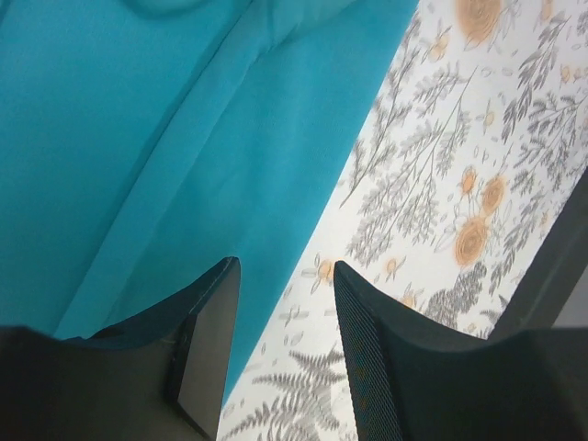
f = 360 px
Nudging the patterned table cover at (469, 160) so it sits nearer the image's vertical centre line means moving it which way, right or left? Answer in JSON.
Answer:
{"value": "left"}
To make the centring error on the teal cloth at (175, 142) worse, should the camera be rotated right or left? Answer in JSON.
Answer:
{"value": "right"}
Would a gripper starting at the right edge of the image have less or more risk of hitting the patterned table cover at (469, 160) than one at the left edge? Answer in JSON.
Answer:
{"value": "more"}
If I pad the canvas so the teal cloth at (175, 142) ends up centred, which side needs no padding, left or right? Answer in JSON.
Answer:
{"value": "right"}
